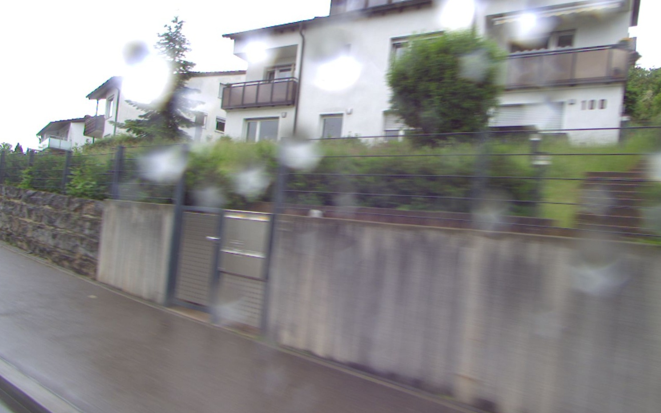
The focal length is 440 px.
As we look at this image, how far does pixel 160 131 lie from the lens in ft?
56.0

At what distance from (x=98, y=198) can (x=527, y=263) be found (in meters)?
9.01

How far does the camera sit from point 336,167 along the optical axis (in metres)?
6.97

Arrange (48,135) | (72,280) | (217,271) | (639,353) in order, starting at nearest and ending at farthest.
(639,353) < (217,271) < (72,280) < (48,135)

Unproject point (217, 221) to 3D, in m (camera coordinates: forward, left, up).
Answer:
(6.14, 1.54, -0.20)

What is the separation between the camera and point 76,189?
990 centimetres

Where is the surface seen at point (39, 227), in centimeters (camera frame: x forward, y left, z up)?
(1035, 651, -48)

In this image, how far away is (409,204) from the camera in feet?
19.5

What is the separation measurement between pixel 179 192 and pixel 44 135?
59668 mm

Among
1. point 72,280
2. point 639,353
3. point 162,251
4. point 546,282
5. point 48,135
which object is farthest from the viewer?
point 48,135

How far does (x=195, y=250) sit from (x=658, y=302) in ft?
18.4

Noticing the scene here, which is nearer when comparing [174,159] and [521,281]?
[521,281]

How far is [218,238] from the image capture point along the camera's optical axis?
6070mm

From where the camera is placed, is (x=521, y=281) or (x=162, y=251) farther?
(x=162, y=251)

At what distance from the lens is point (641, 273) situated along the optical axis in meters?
3.15

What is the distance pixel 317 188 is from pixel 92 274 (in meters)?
4.41

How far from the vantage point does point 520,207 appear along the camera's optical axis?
5.30 meters

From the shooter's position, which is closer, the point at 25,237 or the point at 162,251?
the point at 162,251

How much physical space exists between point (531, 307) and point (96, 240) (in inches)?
307

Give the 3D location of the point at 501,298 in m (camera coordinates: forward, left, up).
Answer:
(3.74, -1.51, -0.79)

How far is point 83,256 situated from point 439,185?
6.90 metres

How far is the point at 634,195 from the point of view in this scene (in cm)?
608

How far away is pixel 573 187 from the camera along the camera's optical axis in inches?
274
